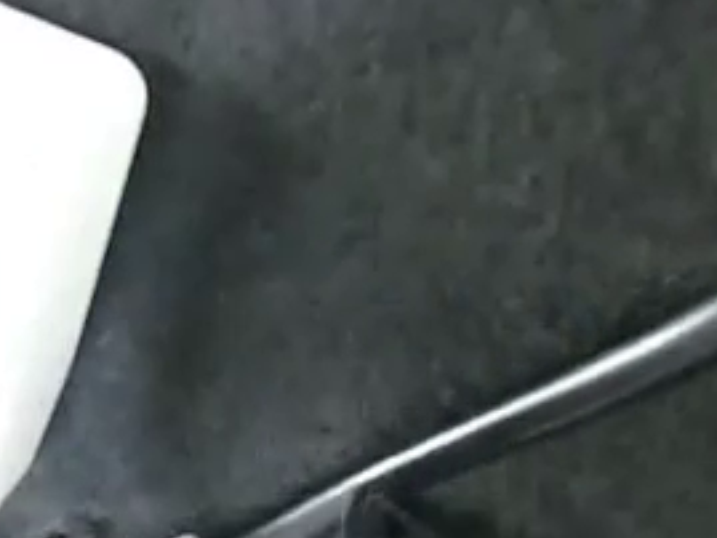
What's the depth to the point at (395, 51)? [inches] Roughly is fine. 4 inches or so.
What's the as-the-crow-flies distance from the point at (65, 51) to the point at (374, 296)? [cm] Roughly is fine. About 3 centimeters apart.
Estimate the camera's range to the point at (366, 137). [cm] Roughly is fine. I'd say 11 centimeters.
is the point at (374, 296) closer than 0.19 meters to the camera yes
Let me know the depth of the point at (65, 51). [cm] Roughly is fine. It's 10 centimeters away.
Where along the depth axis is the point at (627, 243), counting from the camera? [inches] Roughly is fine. The point at (627, 243) sits about 4 inches away.
